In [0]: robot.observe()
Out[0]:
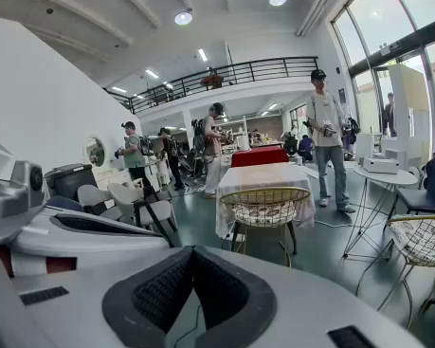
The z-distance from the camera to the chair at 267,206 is 1.01 m.
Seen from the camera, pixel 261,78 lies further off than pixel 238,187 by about 3.43 m.
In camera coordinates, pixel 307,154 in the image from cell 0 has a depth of 4.15 m.
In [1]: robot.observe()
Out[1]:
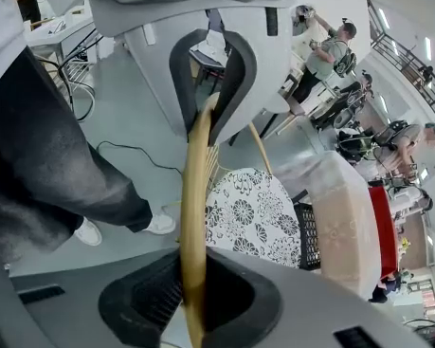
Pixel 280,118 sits 1.30 m from the camera.
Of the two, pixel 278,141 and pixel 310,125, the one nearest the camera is pixel 278,141.
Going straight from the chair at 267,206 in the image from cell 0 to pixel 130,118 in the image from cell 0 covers 4.16 m.
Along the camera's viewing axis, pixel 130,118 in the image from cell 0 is 3.47 m out.
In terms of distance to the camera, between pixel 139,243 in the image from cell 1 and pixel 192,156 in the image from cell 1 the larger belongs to pixel 139,243 in the image from cell 1.
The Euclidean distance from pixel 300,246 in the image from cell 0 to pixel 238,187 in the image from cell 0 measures 0.84 m.
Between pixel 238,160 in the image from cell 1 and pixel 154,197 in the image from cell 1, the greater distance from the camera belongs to pixel 238,160 in the image from cell 1.
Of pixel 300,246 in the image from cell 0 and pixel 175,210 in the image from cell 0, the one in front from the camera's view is pixel 300,246 in the image from cell 0.
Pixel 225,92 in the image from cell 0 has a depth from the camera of 4.40 m.
